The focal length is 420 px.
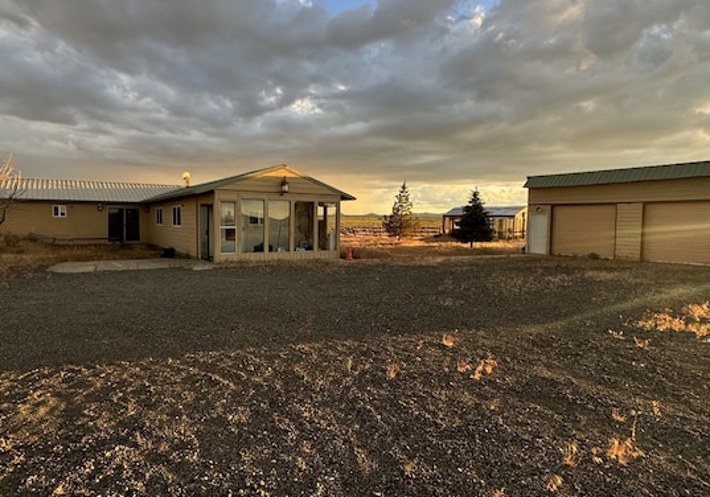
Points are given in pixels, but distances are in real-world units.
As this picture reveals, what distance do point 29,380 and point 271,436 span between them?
275 centimetres

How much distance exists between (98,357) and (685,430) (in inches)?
225

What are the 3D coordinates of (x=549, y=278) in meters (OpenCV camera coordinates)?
(5.46, 0.83, 12.23)

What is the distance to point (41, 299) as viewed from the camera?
8.11 m

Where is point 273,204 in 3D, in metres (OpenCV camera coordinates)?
(-3.09, -1.67, 15.74)

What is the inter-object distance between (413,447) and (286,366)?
6.54ft

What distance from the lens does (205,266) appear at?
546 inches

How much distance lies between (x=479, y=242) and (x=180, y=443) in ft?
92.9

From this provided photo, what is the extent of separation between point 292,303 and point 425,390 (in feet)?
14.8

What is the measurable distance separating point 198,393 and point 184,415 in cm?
46

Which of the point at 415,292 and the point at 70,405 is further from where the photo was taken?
the point at 415,292

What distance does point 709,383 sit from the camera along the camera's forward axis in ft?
14.6

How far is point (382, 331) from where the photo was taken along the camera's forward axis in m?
6.38

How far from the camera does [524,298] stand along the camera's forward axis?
9.14 m

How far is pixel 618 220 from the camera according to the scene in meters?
18.1

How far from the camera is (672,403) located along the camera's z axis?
13.0 feet

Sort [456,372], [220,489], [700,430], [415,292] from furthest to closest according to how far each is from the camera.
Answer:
[415,292] > [456,372] > [700,430] > [220,489]

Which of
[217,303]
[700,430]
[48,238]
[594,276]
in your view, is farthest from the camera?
[48,238]

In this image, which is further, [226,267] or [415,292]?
[226,267]

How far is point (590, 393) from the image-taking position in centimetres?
417

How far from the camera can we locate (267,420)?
344 cm

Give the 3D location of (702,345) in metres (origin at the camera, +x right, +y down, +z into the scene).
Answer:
(4.56, 1.27, 5.81)

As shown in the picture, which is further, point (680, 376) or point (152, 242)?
point (152, 242)
